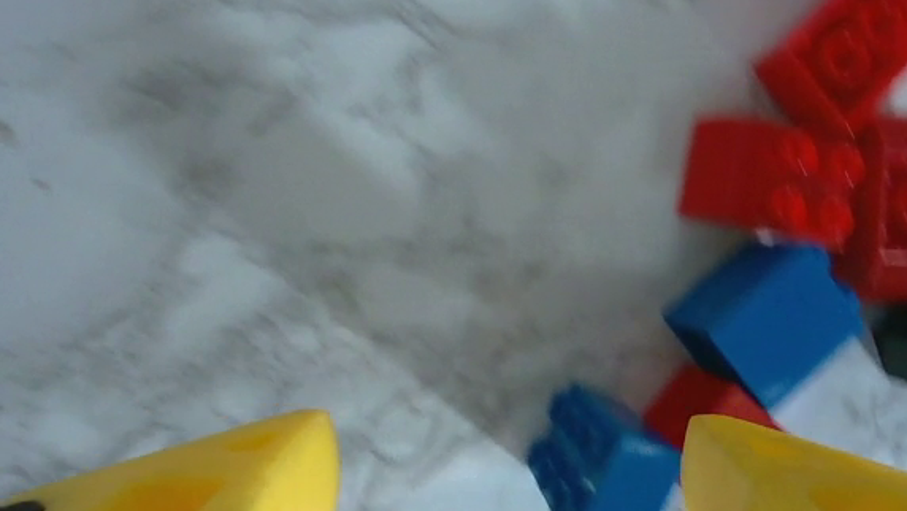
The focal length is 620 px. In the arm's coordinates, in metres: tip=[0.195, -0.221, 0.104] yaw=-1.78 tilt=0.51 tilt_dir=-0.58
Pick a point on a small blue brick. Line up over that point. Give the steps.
Small blue brick: pixel (603, 473)
Spot straight below the gripper: (450, 335)
Gap right in the picture ≈ 0.033 m
Gap up in the picture ≈ -0.027 m
Picture right, in the arm's axes = (cos(yaw), sin(yaw)) = (cos(-1.78), sin(-1.78)) = (-0.208, -0.978)
Picture up, in the arm's axes = (-sin(yaw), cos(yaw)) = (0.978, -0.208)
Move = gap right · picture right + gap up · picture up = 0.033 · (-0.208, -0.978) + (-0.027) · (0.978, -0.208) = (-0.033, -0.027) m
New position = tip + move = (0.195, -0.221) + (-0.033, -0.027) = (0.162, -0.248) m
Distance to move = √((-0.033)² + (-0.027)²) = 0.043 m
Lined up to begin with (within 0.02 m)? 0.043 ≥ 0.02, so no
